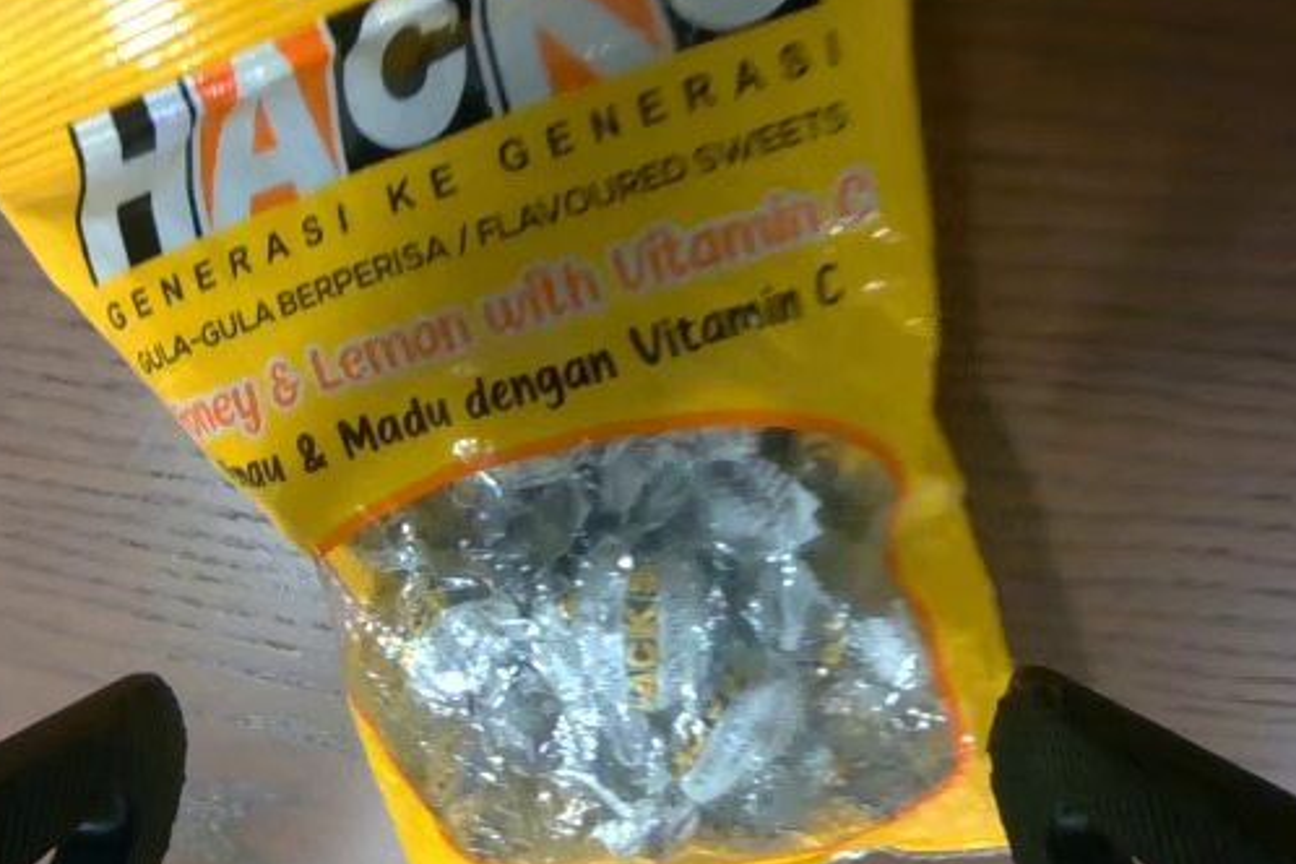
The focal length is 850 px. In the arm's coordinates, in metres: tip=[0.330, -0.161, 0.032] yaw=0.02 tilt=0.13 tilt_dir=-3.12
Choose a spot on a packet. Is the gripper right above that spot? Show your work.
Packet: at (474, 219)
Going straight down, the gripper lands at: (595, 650)
Gap right in the image ~ -0.014 m
Gap up in the image ~ 0.054 m
Image right, in the arm's axes = (cos(yaw), sin(yaw)) = (cos(0.02), sin(0.02)) = (1.000, 0.020)
Image up, in the arm's axes = (-sin(yaw), cos(yaw)) = (-0.020, 1.000)
Move = gap right * image right + gap up * image up = -0.014 * (1.000, 0.020) + 0.054 * (-0.020, 1.000) = (-0.015, 0.054) m
New position = tip + move = (0.330, -0.161) + (-0.015, 0.054) = (0.315, -0.107) m
Distance to move = sqrt((-0.015)**2 + 0.054**2) = 0.056 m
Lined up (within 0.02 m)? 0.056 >= 0.02, so no
